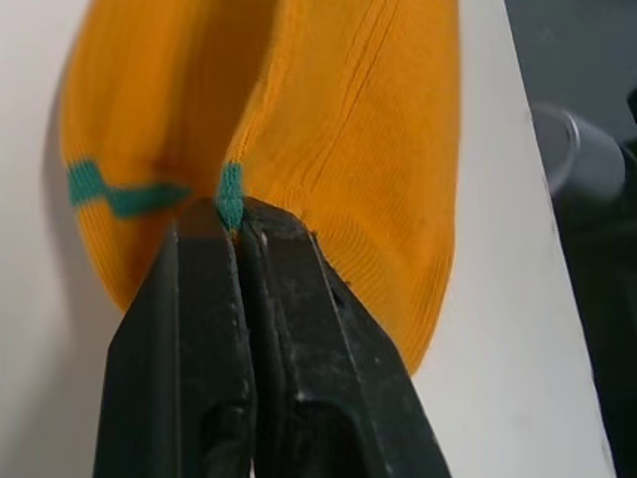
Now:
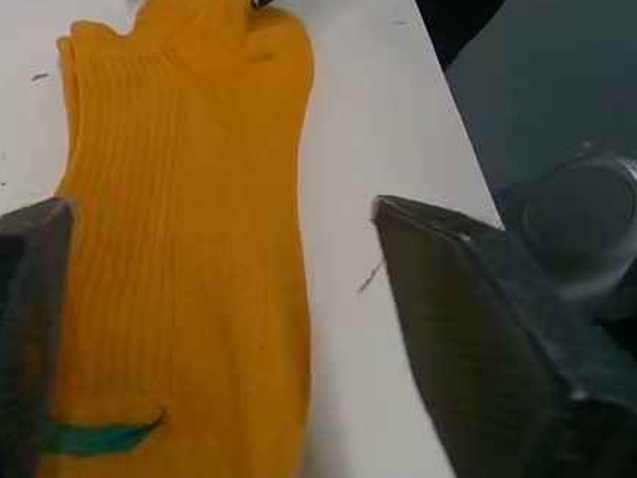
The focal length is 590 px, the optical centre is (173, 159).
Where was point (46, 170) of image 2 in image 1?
out of view
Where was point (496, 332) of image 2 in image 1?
on the gripper
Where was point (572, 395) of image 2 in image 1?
on the gripper
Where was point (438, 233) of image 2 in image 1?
on the gripper
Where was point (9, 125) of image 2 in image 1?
out of view
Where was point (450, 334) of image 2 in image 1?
on the gripper
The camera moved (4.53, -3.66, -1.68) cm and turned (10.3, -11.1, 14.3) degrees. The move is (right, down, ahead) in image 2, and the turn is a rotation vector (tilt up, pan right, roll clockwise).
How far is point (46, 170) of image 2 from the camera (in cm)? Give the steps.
Match in image 1: out of view, so can't triangulate
Depth by eye ≈ 20.5 cm
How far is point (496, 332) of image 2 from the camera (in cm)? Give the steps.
Match in image 1: it moves with the camera, so can't triangulate
Depth by eye ≈ 6.3 cm
